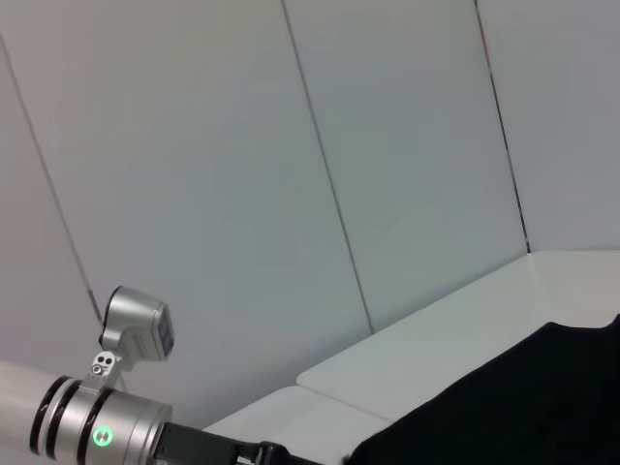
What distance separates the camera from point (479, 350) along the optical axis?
79.9 centimetres

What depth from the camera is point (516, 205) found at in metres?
1.151

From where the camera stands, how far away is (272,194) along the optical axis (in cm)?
90.6

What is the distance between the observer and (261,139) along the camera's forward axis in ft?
2.922

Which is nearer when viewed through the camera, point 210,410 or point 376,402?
point 376,402

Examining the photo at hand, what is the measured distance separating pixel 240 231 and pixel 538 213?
591 millimetres

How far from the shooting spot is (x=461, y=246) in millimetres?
1096

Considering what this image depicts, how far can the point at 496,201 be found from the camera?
44.34 inches

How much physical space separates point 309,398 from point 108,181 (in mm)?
401

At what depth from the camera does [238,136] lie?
2.866 ft

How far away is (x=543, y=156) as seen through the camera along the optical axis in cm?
107.0

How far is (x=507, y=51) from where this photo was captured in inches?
41.46

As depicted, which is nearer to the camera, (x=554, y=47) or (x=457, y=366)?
(x=457, y=366)

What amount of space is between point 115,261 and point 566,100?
2.524 feet

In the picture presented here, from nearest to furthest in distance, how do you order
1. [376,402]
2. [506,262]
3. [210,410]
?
[376,402] < [210,410] < [506,262]

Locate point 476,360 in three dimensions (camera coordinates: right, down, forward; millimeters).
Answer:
(210, 166, 771)

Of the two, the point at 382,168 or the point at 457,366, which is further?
the point at 382,168

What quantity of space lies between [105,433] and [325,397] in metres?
0.395

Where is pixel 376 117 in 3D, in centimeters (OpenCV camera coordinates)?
(10.2, -19.6, 98.6)

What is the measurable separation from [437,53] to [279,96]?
319 mm

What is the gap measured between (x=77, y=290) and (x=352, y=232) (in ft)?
1.414

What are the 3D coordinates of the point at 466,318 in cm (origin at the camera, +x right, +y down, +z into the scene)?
(23.7, 13.2, 92.6)

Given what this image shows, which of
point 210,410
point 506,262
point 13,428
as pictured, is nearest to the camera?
point 13,428
